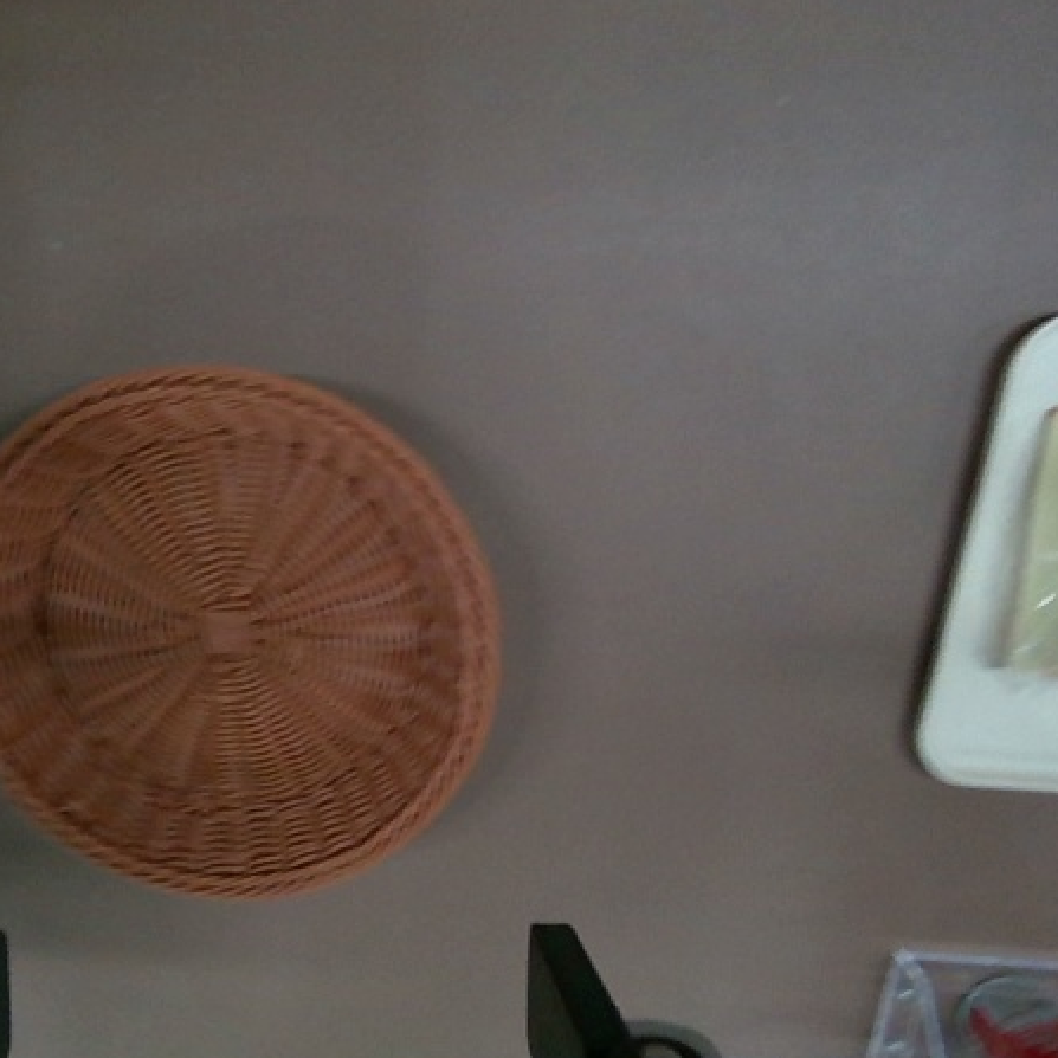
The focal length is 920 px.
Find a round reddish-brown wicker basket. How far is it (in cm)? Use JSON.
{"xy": [221, 609], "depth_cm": 51.0}
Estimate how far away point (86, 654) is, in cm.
52.2
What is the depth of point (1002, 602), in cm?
50.1
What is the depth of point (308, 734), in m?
0.53
